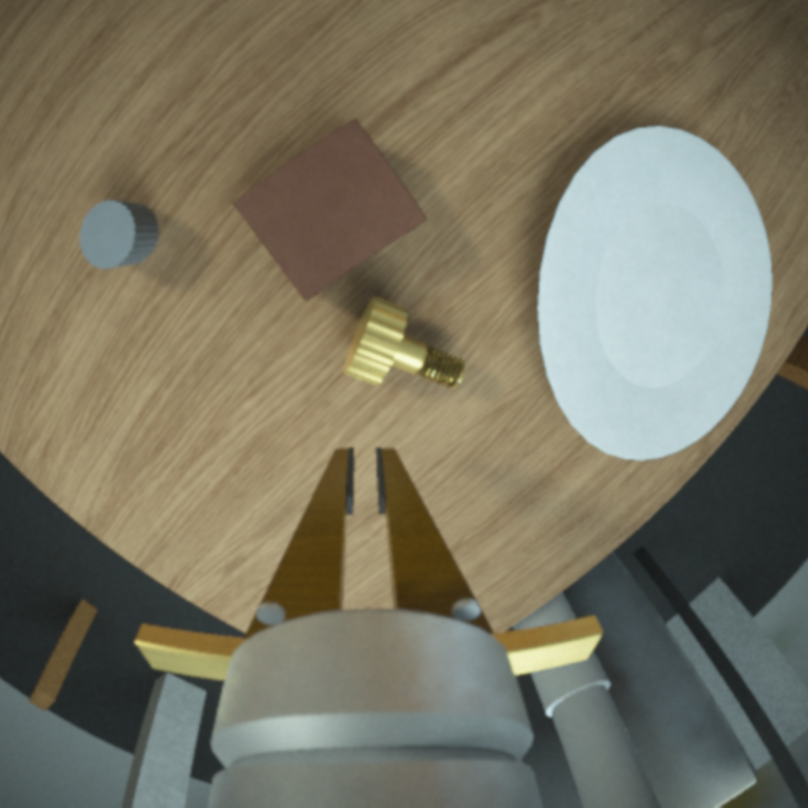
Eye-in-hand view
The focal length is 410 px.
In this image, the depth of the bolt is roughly 16.9 centimetres.
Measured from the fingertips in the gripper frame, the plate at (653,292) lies 17.4 centimetres to the right, 6.4 centimetres up and 6.7 centimetres forward.
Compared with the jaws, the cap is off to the left.
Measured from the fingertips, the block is 10.1 centimetres away.
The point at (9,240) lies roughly 24.9 centimetres from the fingertips.
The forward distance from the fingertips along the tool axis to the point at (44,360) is 5.6 centimetres.
